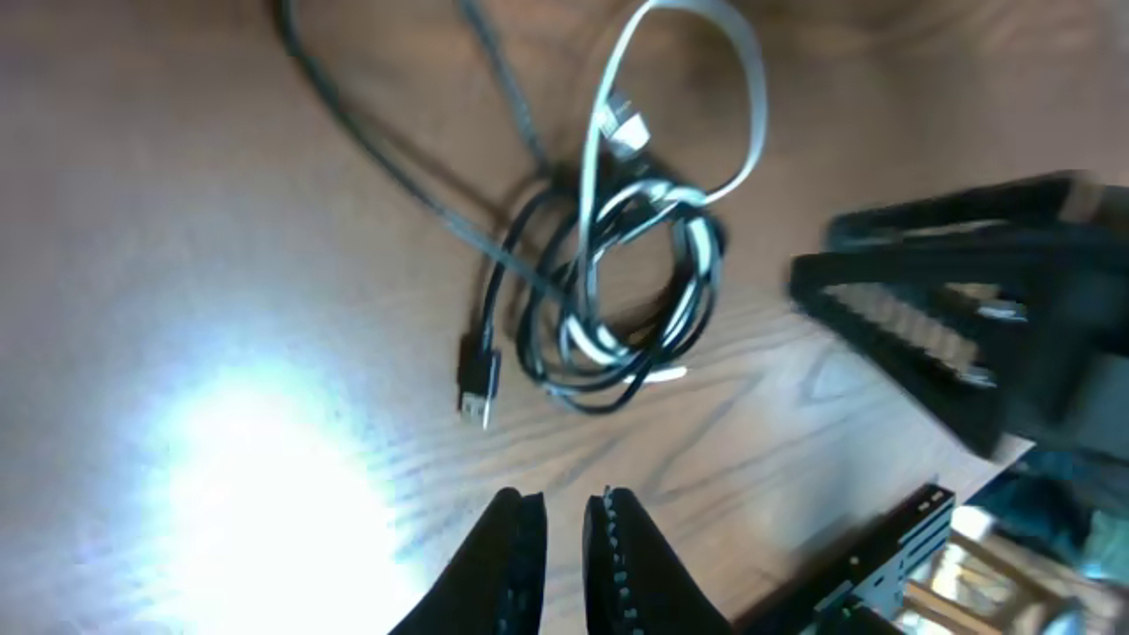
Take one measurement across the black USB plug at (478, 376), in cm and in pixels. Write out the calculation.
True size ~ 3.8 cm
Endpoints: (474, 423), (482, 338)
Size in the image = sqrt((482 - 474)**2 + (423 - 338)**2) = 85 px
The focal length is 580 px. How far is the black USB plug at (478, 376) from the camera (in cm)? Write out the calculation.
Depth = focal length * true size / size in the image = 580 * 3.8 / 85 = 25.9 cm
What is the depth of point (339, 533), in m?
0.23
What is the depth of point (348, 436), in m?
0.22
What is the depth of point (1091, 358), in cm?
13.6
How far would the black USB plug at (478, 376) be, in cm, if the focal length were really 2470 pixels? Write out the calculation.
Depth = focal length * true size / size in the image = 2470 * 3.8 / 85 = 110.4 cm
